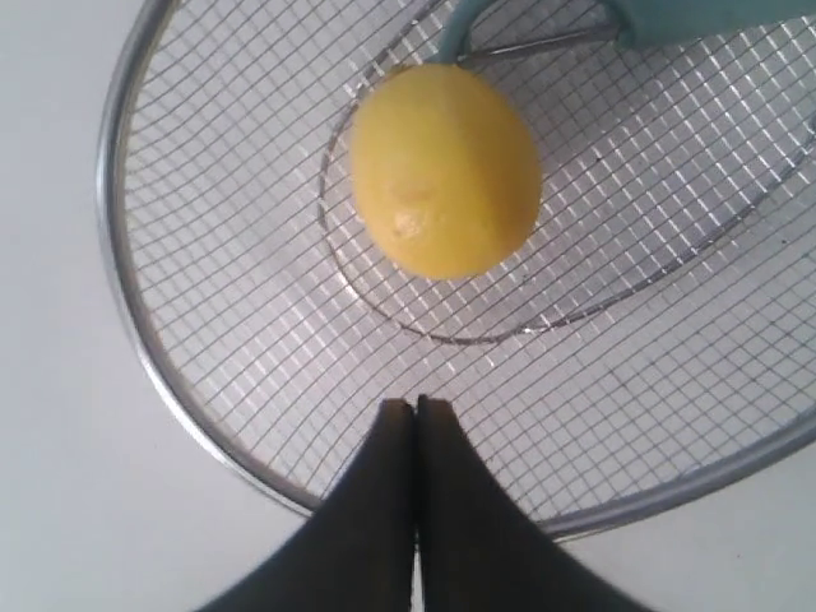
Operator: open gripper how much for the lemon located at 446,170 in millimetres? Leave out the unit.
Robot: 53
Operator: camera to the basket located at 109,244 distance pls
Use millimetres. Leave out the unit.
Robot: 162
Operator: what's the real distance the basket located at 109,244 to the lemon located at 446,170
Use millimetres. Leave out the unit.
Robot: 89
